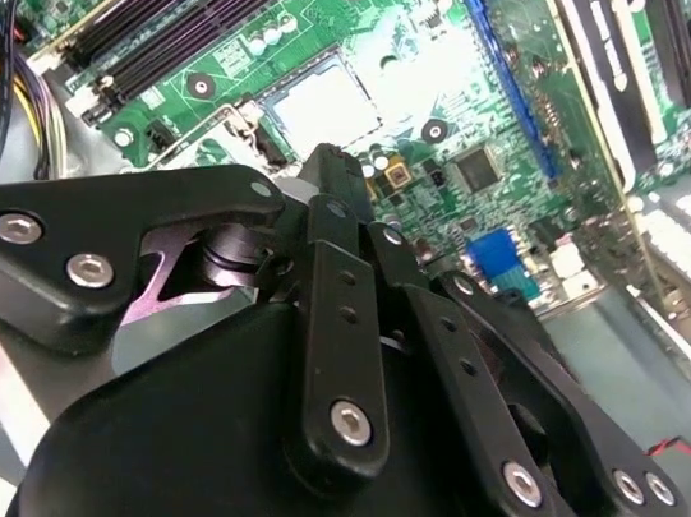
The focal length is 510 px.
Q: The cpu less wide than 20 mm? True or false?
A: false
